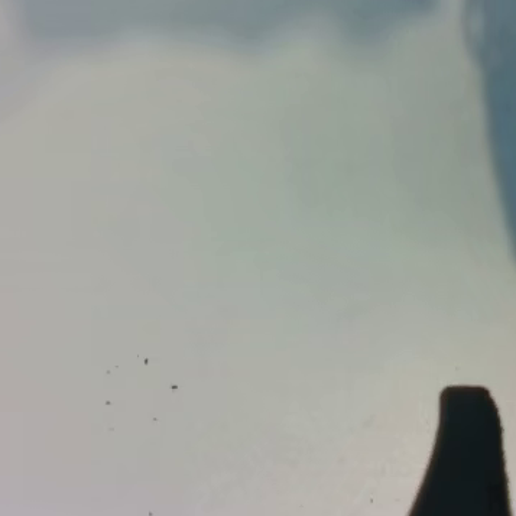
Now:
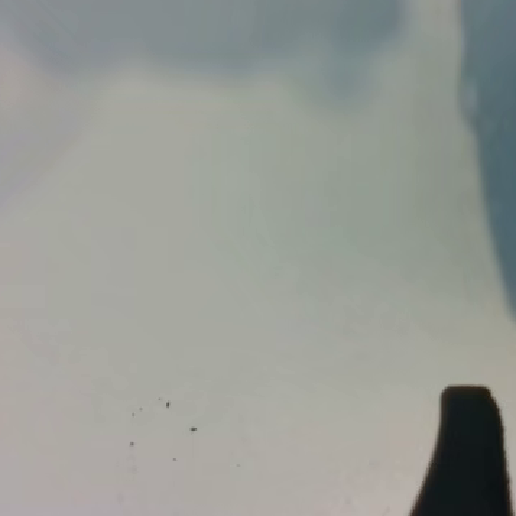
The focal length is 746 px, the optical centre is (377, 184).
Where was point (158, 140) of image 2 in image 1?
[127, 75]
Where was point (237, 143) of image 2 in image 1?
[216, 78]
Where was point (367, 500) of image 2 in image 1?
[362, 458]
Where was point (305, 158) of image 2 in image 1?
[292, 94]
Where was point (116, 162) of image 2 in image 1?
[81, 99]
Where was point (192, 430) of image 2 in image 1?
[173, 387]
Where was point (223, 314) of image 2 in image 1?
[204, 265]
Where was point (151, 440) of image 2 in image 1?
[129, 398]
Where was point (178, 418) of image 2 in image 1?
[158, 375]
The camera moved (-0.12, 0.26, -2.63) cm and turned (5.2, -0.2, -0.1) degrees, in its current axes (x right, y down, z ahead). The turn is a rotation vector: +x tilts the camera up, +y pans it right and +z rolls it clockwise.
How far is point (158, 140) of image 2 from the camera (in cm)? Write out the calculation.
Same point in image 1: (127, 75)
Lens distortion: small
Corrected for the turn = (127, 75) rotated by (-5.2, 0.2, 0.1) degrees = (132, 143)
Parallax in x = 132 - 158 = -26 px
Pixels from centre = 132 - 377 = -245 px
Depth = (focal length × move right - pixels from centre × move ahead) / parallax = (746 × (-0.12) - (-245) × (-2.63)) / (-26) = (-89.52 - 644.35) / (-26) = -733.87 / (-26) = 28.2 cm
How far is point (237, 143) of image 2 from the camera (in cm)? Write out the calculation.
Same point in image 1: (216, 78)
Lens distortion: small
Corrected for the turn = (216, 78) rotated by (-5.2, 0.2, 0.1) degrees = (220, 146)
Parallax in x = 220 - 237 = -17 px
Pixels from centre = 220 - 377 = -157 px
Depth = (focal length × move right - pixels from centre × move ahead) / parallax = (746 × (-0.12) - (-157) × (-2.63)) / (-17) = (-89.52 - 412.91) / (-17) = -502.43 / (-17) = 29.6 cm
